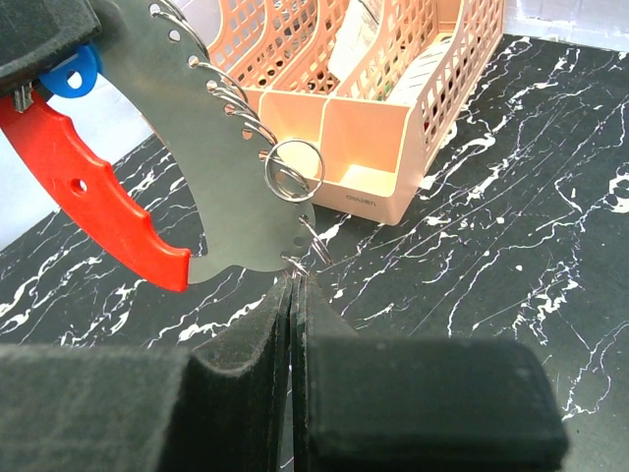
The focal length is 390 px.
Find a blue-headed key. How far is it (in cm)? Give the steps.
Position in the image: (71, 75)
Edges: (65, 62), (87, 93)
Size in pixels = √((87 - 65)² + (93 - 62)²) = 38 px
Actual size ≈ 1.3 cm
Depth = focal length · actual size / size in pixels = 390 · 1.3 / 38 = 13.3 cm
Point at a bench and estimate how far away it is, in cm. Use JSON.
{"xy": [472, 246], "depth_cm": 32.6}
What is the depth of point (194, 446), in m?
0.037
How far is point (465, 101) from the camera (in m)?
0.431
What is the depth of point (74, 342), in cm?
39.8
